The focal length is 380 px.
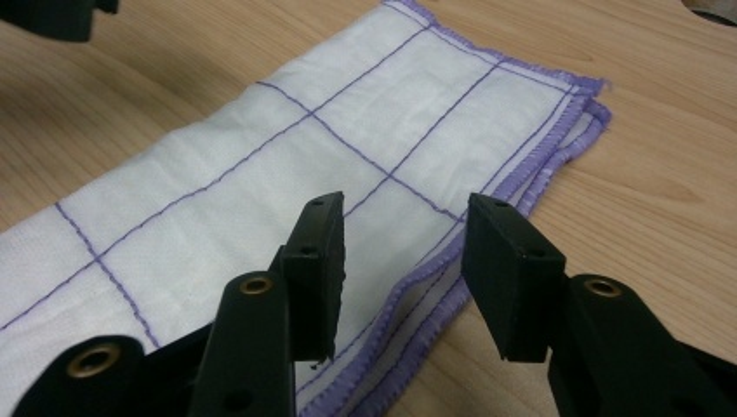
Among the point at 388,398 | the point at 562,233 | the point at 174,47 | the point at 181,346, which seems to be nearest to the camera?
the point at 181,346

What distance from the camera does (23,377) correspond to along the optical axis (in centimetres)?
10.6

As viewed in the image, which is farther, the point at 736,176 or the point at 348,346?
the point at 736,176

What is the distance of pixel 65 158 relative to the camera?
168 millimetres

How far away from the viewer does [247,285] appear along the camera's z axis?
72mm

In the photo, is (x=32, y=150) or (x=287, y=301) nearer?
(x=287, y=301)

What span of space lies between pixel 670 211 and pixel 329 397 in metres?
0.146

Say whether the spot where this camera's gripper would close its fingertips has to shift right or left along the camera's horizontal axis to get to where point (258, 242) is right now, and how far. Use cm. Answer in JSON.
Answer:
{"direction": "left", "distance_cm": 4.7}

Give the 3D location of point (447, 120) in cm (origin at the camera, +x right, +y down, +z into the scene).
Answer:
(3.5, -3.8, 16.2)

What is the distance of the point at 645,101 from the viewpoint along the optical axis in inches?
7.15

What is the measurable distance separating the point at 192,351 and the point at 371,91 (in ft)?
0.444

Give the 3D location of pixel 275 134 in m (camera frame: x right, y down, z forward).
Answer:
(-0.037, -0.031, 0.154)

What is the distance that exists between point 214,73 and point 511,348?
19.4 centimetres

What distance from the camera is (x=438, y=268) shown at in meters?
0.126

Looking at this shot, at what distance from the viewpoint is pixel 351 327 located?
0.385ft

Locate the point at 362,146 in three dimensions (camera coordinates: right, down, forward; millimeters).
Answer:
(-2, -26, 154)

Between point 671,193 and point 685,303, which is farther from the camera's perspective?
point 671,193

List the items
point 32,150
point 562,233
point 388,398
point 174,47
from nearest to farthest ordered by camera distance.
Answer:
point 388,398 → point 562,233 → point 32,150 → point 174,47

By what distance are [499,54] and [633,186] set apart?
0.087 metres

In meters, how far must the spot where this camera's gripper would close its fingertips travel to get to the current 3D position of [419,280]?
0.021

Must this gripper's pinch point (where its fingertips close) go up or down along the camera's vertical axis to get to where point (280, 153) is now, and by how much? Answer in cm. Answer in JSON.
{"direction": "up", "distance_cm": 3.0}

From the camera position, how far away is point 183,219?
0.434 feet

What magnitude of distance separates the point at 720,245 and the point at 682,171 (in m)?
0.035

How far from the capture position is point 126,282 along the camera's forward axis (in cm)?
12.3

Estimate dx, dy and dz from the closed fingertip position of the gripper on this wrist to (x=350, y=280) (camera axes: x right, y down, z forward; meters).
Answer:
(-0.015, 0.015, 0.013)

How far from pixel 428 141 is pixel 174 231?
102 mm

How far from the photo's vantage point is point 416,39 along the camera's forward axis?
19.3 centimetres
